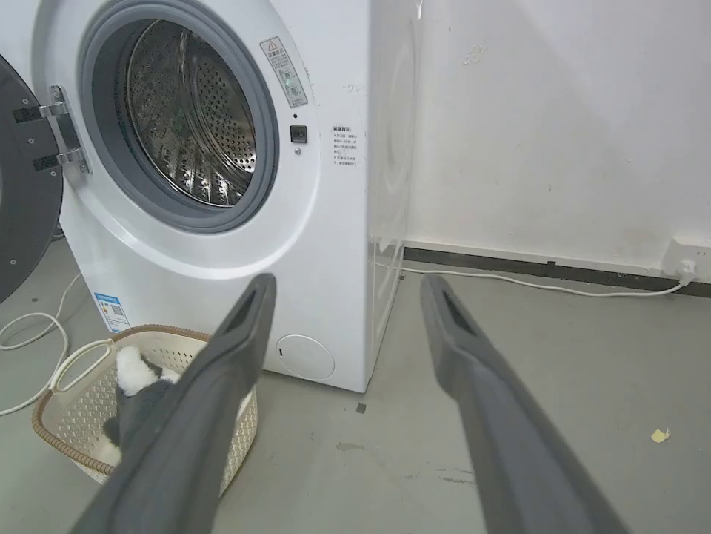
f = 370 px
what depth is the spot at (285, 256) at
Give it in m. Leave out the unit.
0.554

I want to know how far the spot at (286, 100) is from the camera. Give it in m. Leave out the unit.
0.453

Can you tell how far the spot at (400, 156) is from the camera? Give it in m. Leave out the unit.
0.707

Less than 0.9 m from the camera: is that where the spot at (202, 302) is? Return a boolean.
true

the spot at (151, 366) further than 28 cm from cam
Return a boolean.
true

